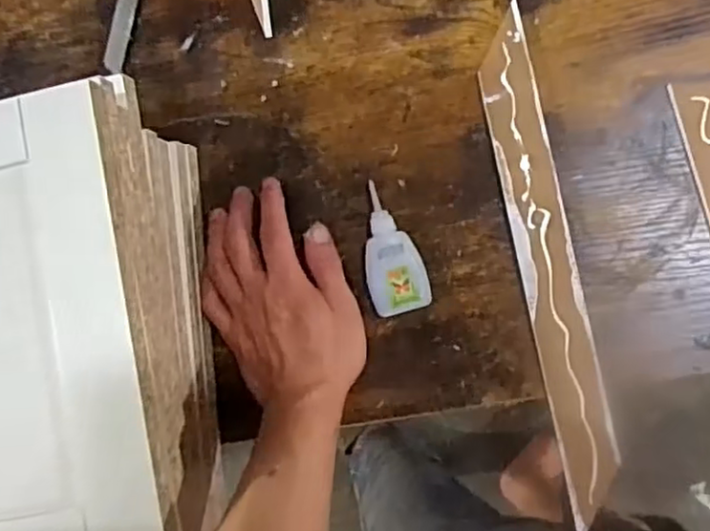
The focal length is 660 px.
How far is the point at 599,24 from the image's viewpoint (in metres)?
0.46

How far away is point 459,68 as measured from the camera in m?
0.48

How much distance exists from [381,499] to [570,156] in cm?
48.0

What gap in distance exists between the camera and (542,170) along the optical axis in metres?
0.46

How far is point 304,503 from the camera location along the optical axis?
15.12 inches

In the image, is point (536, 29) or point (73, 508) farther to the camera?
point (536, 29)

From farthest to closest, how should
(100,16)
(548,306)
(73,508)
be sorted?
1. (100,16)
2. (548,306)
3. (73,508)

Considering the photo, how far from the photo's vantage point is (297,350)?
45.2 cm

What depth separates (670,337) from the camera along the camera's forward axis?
456 mm

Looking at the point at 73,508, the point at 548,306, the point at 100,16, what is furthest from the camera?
the point at 100,16

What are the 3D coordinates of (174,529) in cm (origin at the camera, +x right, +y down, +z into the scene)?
(-10.3, 15.1, 39.2)

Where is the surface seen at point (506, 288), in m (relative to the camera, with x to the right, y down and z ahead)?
(0.109, 0.017, 0.470)

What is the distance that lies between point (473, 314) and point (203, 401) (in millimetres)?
204

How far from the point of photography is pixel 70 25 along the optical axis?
56.0cm

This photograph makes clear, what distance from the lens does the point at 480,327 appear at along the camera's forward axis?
475 millimetres

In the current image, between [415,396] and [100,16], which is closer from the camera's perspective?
[415,396]

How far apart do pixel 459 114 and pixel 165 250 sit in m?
0.23

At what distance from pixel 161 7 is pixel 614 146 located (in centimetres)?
37.3

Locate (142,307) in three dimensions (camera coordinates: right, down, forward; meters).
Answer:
(-0.127, 0.025, 0.408)

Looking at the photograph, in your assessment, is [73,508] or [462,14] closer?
[73,508]

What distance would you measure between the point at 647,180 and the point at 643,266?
0.201 feet

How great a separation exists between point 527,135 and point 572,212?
0.211ft

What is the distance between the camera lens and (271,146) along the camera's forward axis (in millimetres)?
510
